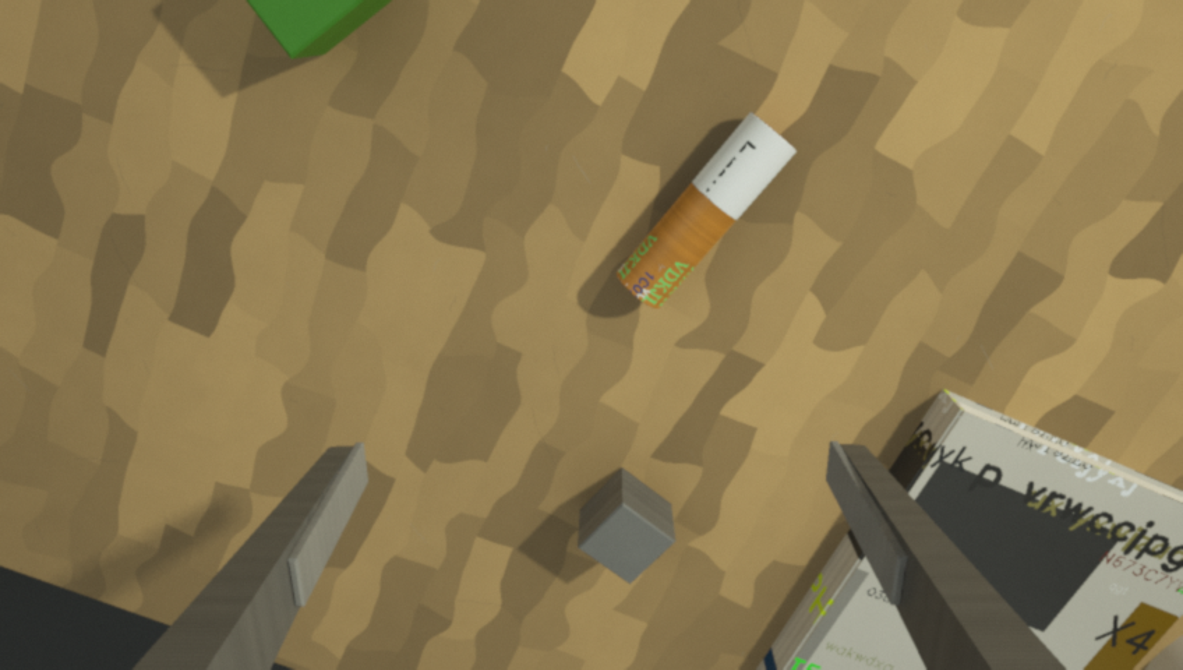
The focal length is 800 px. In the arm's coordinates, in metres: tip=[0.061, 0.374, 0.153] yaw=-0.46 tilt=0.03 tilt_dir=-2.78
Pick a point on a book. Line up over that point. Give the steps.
Book: at (1024, 535)
Where the gripper would land: (604, 231)
Error right in the picture ≈ 0.149 m
Error up in the picture ≈ -0.106 m
Picture right, in the arm's axes = (cos(yaw), sin(yaw)) = (cos(-0.46), sin(-0.46)) = (0.896, -0.444)
Picture up, in the arm's axes = (-sin(yaw), cos(yaw)) = (0.444, 0.896)
Move = error right × picture right + error up × picture up = 0.149 × (0.896, -0.444) + (-0.106) × (0.444, 0.896) = (0.086, -0.161) m
New position = tip + move = (0.061, 0.374) + (0.086, -0.161) = (0.147, 0.213) m
Distance to move = √(0.086² + (-0.161)²) = 0.183 m
Already lined up (within 0.02 m)? 0.183 ≥ 0.02, so no
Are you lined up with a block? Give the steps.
Block: at (625, 526)
Where the gripper would land: (604, 231)
Error right in the picture ≈ 0.007 m
Error up in the picture ≈ -0.098 m
Picture right, in the arm's axes = (cos(yaw), sin(yaw)) = (cos(-0.46), sin(-0.46)) = (0.896, -0.444)
Picture up, in the arm's axes = (-sin(yaw), cos(yaw)) = (0.444, 0.896)
Move = error right × picture right + error up × picture up = 0.007 × (0.896, -0.444) + (-0.098) × (0.444, 0.896) = (-0.037, -0.091) m
New position = tip + move = (0.061, 0.374) + (-0.037, -0.091) = (0.024, 0.283) m
Distance to move = √((-0.037)² + (-0.091)²) = 0.098 m
Lined up (within 0.02 m)? 0.098 ≥ 0.02, so no
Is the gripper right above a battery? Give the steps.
Battery: at (705, 211)
Where the gripper would land: (604, 231)
Error right in the picture ≈ 0.031 m
Error up in the picture ≈ 0.011 m
Picture right, in the arm's axes = (cos(yaw), sin(yaw)) = (cos(-0.46), sin(-0.46)) = (0.896, -0.444)
Picture up, in the arm's axes = (-sin(yaw), cos(yaw)) = (0.444, 0.896)
Move = error right × picture right + error up × picture up = 0.031 × (0.896, -0.444) + 0.011 × (0.444, 0.896) = (0.033, -0.004) m
New position = tip + move = (0.061, 0.374) + (0.033, -0.004) = (0.094, 0.370) m
Distance to move = √(0.033² + (-0.004)²) = 0.033 m
Lined up (within 0.02 m)? 0.033 ≥ 0.02, so no
